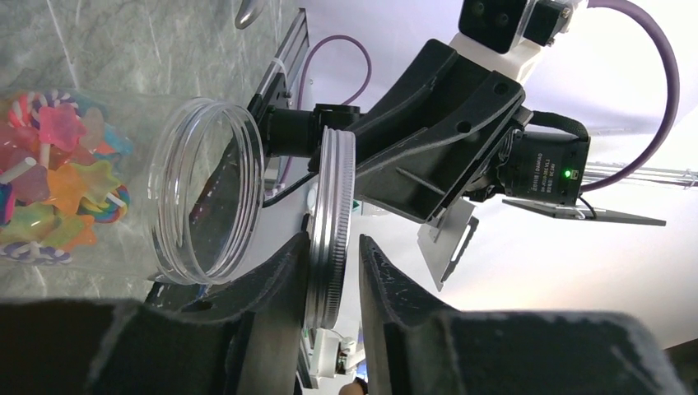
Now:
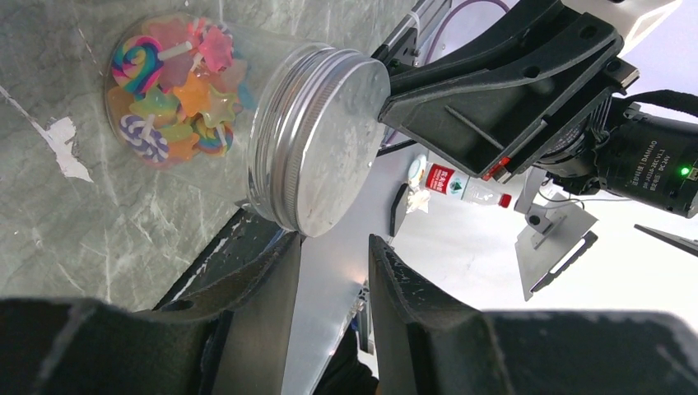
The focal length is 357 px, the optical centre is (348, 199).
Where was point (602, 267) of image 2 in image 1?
[489, 240]
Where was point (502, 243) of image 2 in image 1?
[407, 243]
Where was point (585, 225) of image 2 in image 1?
[468, 212]
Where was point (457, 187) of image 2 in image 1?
[355, 205]
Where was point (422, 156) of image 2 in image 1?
[317, 184]
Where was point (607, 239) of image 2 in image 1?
[486, 220]
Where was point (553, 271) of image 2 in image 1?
[453, 258]
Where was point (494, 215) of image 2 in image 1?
[392, 221]
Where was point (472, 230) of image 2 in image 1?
[378, 238]
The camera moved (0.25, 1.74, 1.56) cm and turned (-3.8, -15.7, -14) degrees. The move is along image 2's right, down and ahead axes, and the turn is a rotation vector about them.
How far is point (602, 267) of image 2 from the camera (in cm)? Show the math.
Match in image 1: (489, 240)
Lens distortion: small
Without the rotation = (489, 240) rotated by (3.8, 15.7, 14) degrees = (602, 272)
Parallax in y = 272 − 267 = 5 px, too small to triangulate
Depth by eye ≈ 121.8 cm
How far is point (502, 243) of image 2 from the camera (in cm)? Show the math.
Match in image 1: (407, 243)
Lens distortion: small
Without the rotation = (407, 243) rotated by (3.8, 15.7, 14) degrees = (502, 248)
Parallax in y = 248 − 243 = 5 px, too small to triangulate
Depth by eye ≈ 144.3 cm
